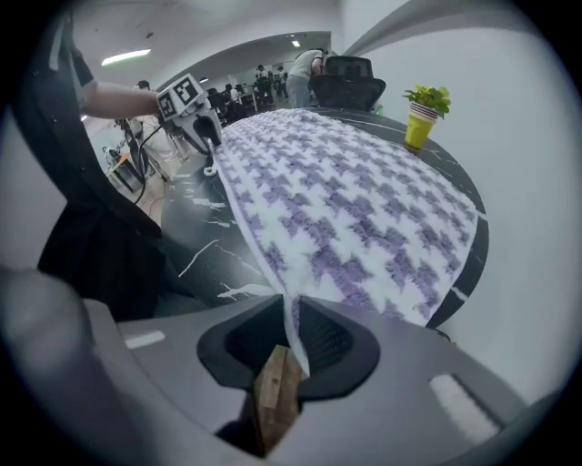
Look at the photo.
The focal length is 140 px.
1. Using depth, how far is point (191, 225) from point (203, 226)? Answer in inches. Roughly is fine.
1
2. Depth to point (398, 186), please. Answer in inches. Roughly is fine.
6
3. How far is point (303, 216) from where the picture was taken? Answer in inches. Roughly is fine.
6
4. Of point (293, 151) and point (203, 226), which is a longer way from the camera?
point (293, 151)
